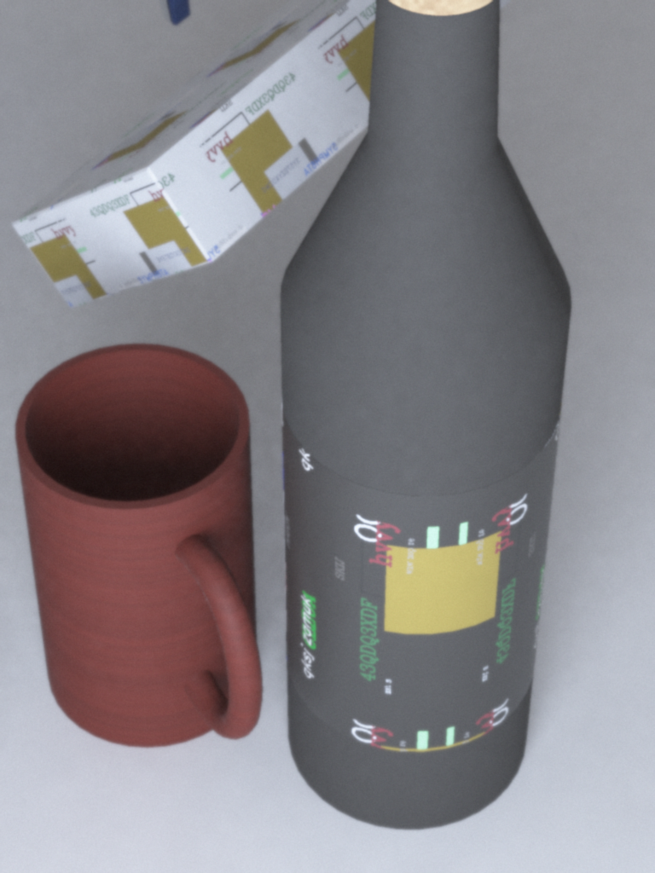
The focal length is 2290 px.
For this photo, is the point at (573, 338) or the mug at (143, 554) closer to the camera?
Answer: The mug at (143, 554)
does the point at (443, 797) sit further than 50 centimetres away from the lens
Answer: Yes
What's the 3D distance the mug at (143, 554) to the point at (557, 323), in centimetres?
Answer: ~14.9 centimetres
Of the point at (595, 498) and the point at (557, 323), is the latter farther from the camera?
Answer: No
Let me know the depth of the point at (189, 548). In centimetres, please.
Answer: ~65.6 centimetres
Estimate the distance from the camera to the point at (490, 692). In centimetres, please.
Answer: ~66.6 centimetres
